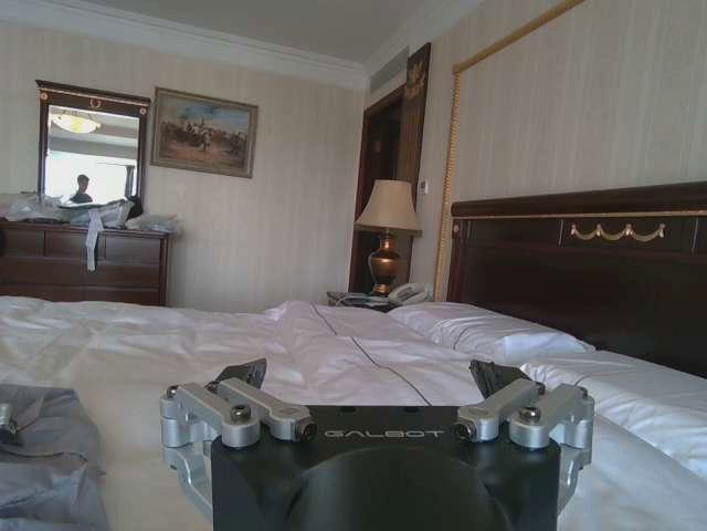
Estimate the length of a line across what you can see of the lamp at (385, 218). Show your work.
Actual size ≈ 59.4 cm
Edge pixels: (377, 180), (397, 272)
Apparent size = √((397 − 377)² + (272 − 180)²) = 94 px
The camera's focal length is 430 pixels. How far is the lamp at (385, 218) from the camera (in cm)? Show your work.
Distance from the camera = focal length × actual size / apparent size = 430 × 59.4 / 94 = 271.7 cm
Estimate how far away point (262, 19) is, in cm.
324.7
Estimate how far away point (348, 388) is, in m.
0.89
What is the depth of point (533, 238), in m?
1.80
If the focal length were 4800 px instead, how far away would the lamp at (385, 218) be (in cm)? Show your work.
Distance from the camera = focal length × actual size / apparent size = 4800 × 59.4 / 94 = 3033.2 cm
